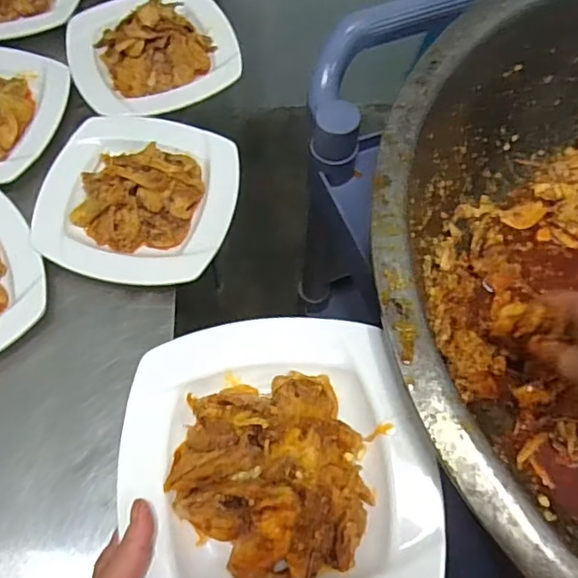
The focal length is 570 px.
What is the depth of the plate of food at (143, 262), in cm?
60.3
